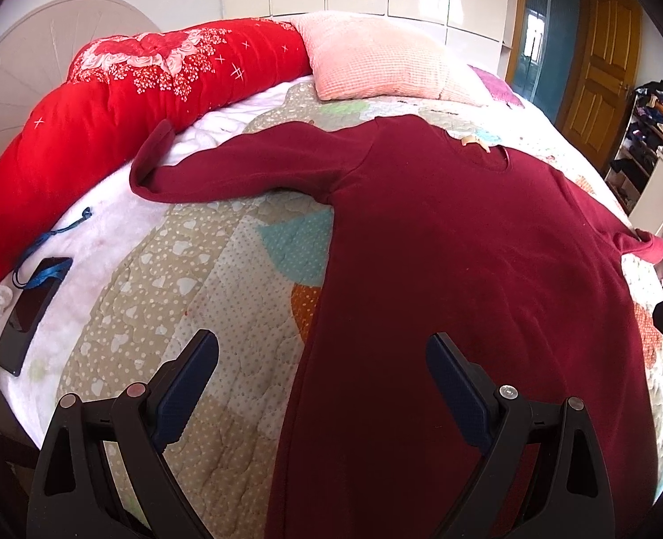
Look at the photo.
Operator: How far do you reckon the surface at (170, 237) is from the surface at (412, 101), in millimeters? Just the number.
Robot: 482
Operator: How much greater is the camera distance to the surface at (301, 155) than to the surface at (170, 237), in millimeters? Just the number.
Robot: 51
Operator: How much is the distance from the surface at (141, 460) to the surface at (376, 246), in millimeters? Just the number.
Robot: 189
